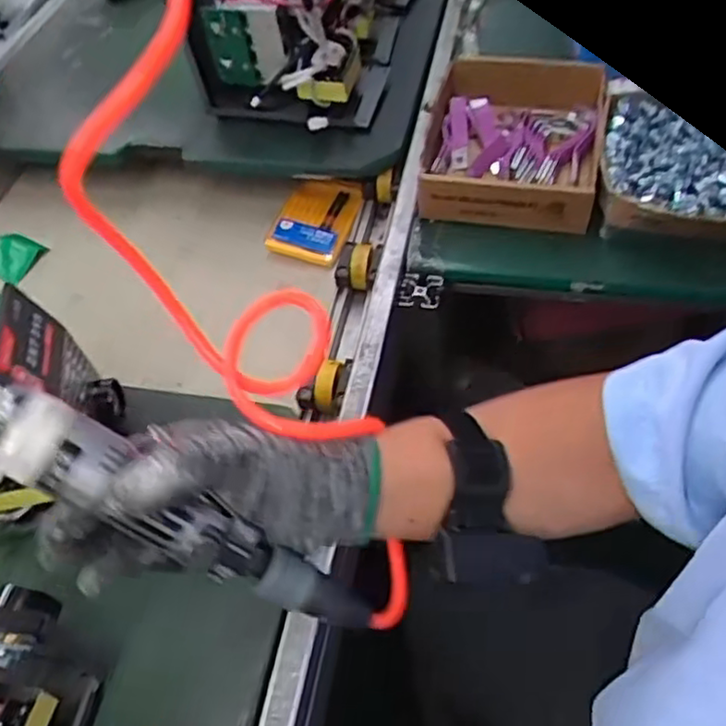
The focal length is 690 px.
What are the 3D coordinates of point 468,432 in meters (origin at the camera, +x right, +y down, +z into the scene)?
(0.064, 0.043, 0.420)

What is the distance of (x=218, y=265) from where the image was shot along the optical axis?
0.801 m

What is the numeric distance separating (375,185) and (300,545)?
0.533m

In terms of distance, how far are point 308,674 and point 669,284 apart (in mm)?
471

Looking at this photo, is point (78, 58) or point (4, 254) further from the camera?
point (78, 58)

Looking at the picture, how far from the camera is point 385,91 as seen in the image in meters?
0.829

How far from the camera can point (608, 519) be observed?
44.9cm

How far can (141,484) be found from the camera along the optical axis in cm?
32.2

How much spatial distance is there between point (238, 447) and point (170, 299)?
103mm

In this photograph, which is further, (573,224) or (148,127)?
(148,127)

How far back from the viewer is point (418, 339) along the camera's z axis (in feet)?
2.902

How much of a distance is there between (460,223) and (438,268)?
0.217 ft

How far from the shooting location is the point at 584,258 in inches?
26.13

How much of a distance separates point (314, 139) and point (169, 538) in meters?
0.534

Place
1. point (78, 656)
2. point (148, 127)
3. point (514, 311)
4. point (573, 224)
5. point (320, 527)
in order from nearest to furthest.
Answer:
point (320, 527), point (78, 656), point (573, 224), point (148, 127), point (514, 311)

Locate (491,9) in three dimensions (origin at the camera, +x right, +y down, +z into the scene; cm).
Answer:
(19.3, -52.8, 103.0)

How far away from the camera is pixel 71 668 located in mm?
461

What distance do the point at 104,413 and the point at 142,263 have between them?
21.1 cm

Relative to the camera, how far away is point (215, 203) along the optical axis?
2.742 ft

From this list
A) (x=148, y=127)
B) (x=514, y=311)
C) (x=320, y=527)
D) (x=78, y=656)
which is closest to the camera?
(x=320, y=527)

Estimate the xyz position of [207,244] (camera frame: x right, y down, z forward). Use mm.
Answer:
(-183, -139, 809)

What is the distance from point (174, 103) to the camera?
0.774 metres

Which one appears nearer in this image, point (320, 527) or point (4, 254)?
point (320, 527)
